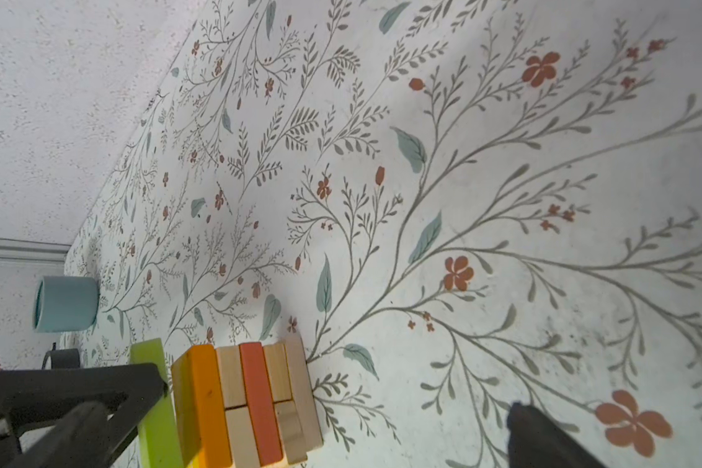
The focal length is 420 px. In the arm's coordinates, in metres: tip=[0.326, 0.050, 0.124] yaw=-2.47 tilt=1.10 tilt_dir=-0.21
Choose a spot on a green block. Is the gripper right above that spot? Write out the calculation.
Green block: pixel (162, 464)
Where the gripper would land: (528, 386)
Gap right in the picture ≈ -0.135 m
Gap up in the picture ≈ -0.037 m
Picture right, in the arm's axes = (cos(yaw), sin(yaw)) = (cos(-2.47), sin(-2.47)) = (-0.783, -0.622)
Picture up, in the arm's axes = (-sin(yaw), cos(yaw)) = (0.622, -0.783)
Move = gap right × picture right + gap up × picture up = -0.135 × (-0.783, -0.622) + (-0.037) × (0.622, -0.783) = (0.083, 0.113) m
Target = tip + move = (0.326, 0.050) + (0.083, 0.113) = (0.409, 0.163) m
Length of the move = √(0.083² + 0.113²) = 0.140 m
Lined up (within 0.02 m)? 0.140 ≥ 0.02, so no
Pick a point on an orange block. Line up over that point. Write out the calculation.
Orange block: pixel (253, 361)
Where the gripper would land: (528, 386)
Gap right in the picture ≈ -0.137 m
Gap up in the picture ≈ 0.003 m
Picture right, in the arm's axes = (cos(yaw), sin(yaw)) = (cos(-2.47), sin(-2.47)) = (-0.783, -0.622)
Picture up, in the arm's axes = (-sin(yaw), cos(yaw)) = (0.622, -0.783)
Move = gap right × picture right + gap up × picture up = -0.137 × (-0.783, -0.622) + 0.003 × (0.622, -0.783) = (0.109, 0.083) m
Target = tip + move = (0.326, 0.050) + (0.109, 0.083) = (0.435, 0.133) m
Length of the move = √(0.109² + 0.083²) = 0.137 m
Lined up before moving (within 0.02 m)? 0.137 ≥ 0.02, so no
